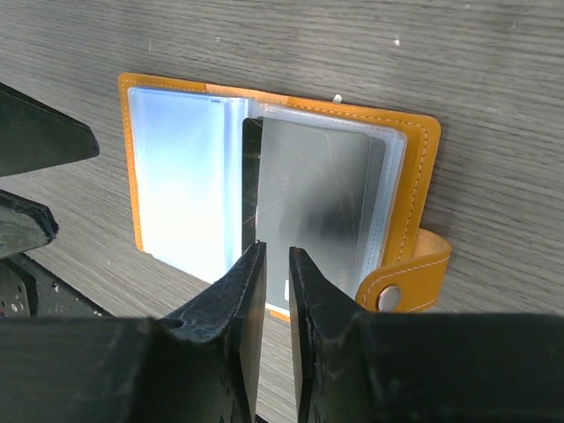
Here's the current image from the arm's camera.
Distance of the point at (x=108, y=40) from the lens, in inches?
~7.9 in
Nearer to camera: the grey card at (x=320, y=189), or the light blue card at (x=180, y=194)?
the grey card
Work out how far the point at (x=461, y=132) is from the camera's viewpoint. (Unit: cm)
~12.7 cm
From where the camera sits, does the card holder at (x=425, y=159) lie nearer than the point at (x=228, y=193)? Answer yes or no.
yes
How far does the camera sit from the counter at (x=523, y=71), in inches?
~4.4 in
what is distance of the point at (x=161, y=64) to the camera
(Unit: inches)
~7.3 in
